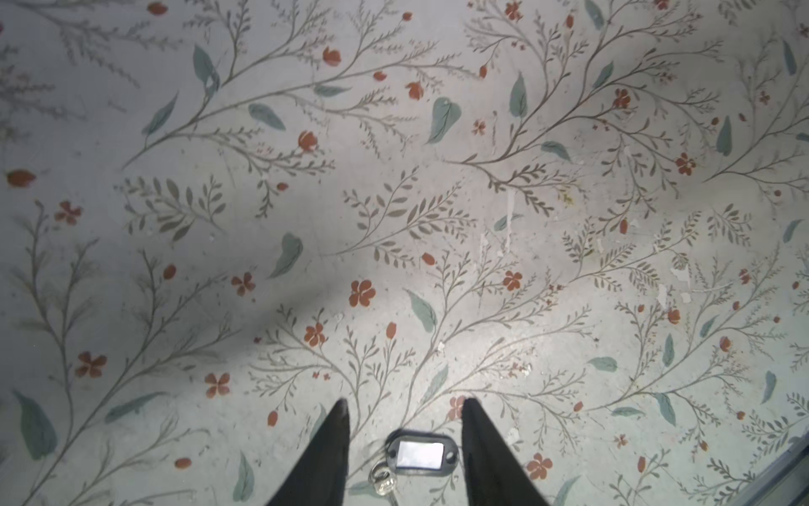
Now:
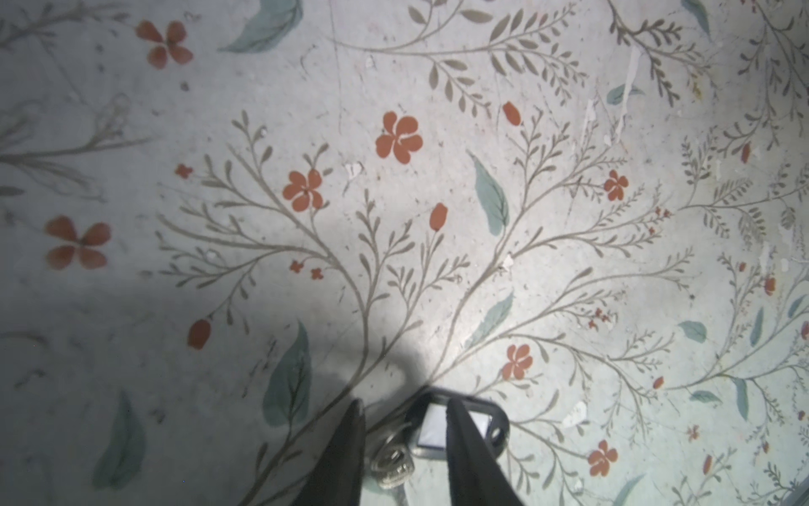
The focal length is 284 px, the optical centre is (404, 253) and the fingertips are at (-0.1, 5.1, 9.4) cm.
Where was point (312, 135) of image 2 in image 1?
[315, 305]
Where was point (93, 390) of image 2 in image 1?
[229, 452]
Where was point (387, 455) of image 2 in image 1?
[379, 474]
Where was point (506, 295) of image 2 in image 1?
[443, 367]
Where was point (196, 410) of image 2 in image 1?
[275, 458]
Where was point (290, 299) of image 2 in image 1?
[314, 393]
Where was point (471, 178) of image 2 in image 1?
[408, 303]
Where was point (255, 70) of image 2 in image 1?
[284, 282]
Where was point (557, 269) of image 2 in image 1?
[477, 343]
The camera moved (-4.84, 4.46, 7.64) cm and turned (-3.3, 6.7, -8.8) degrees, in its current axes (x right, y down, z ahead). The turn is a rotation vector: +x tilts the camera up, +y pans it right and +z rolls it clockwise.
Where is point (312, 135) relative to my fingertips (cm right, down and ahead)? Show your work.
Match in image 1: (315, 305)
Lens distortion: small, but non-square pixels can throw off triangulation
Estimated depth ≈ 9.0 cm
Right of the camera ≈ -2.9 cm
Down from the camera ≈ -3.5 cm
Offset = (right, down, depth) - fingertips = (-2.9, -3.5, 9.0) - (-0.1, 5.1, 9.4) = (-2.8, -8.6, -0.4) cm
Is that point where the fingertips would close? no
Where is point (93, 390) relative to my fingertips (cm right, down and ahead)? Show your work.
Match in image 1: (229, 452)
Lens distortion: small
With the camera's turn undone = (229, 452) rotated by (3.3, -6.7, 8.8) degrees = (157, 412)
Shift in x = 157 - 93 = 64 px
Pixels from centre = 157 - 404 = -247 px
Depth = (focal length * move right - pixels from centre * move ahead) / shift = (284 * (-4.84) - (-247) * 7.64) / 64 = (-1374.56 - (-1887.08)) / 64 = 512.52 / 64 = 8.0 cm
Right of the camera ≈ -8.8 cm
Down from the camera ≈ 3.6 cm
Offset = (right, down, depth) - fingertips = (-8.8, 3.6, 8.0) - (-0.1, 5.1, 9.4) = (-8.7, -1.5, -1.4) cm
Is that point where the fingertips would close? no
